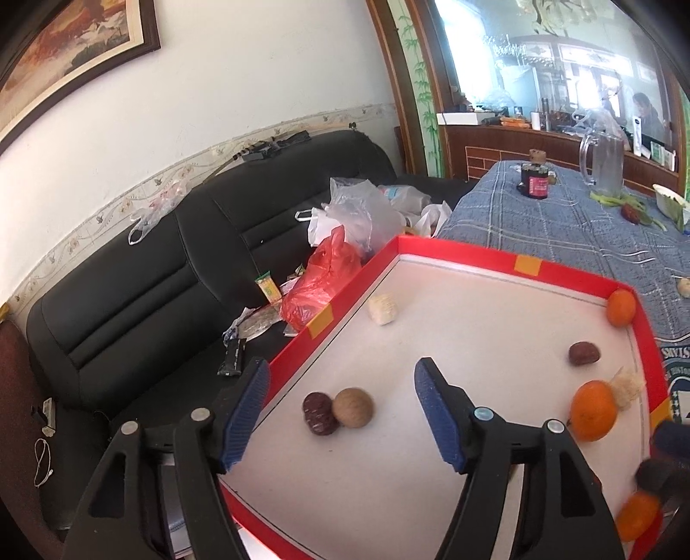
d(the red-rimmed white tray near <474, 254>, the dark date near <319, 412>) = 193 mm
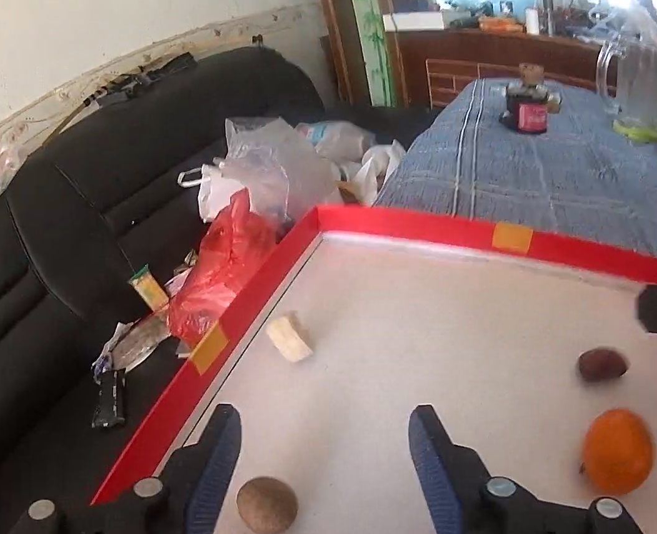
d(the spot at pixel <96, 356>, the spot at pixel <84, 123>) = 580 mm
